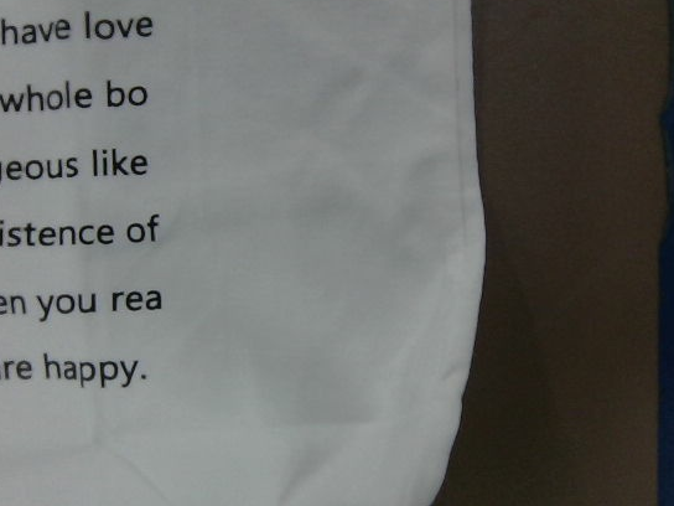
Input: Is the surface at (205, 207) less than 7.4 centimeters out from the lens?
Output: No
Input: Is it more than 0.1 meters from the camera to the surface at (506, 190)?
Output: Yes
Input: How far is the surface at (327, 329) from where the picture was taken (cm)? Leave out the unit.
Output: 18.4
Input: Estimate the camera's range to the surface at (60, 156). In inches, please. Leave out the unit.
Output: 7.4
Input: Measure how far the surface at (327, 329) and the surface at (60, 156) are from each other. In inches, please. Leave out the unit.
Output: 4.1
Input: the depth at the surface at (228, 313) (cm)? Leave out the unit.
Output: 18.5
